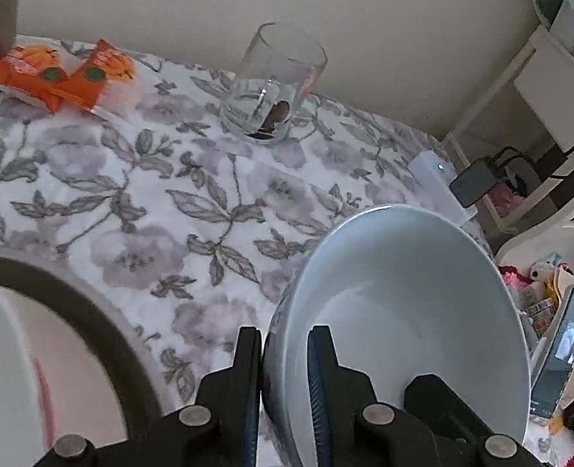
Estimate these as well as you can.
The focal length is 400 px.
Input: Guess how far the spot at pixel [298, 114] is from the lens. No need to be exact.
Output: The distance between the lens and the spot at pixel [298, 114] is 51cm.
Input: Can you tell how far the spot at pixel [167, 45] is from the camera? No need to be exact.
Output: The spot at pixel [167, 45] lies at roughly 48cm from the camera.
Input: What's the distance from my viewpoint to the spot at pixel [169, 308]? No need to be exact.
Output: The estimated depth of the spot at pixel [169, 308] from the camera is 29cm.
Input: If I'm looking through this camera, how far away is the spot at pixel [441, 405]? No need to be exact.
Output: The distance from the camera to the spot at pixel [441, 405] is 14cm.
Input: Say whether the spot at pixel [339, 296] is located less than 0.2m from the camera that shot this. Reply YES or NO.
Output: YES
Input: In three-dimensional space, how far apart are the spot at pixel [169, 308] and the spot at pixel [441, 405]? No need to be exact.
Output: A string stretched from the spot at pixel [169, 308] to the spot at pixel [441, 405] would measure 22cm.
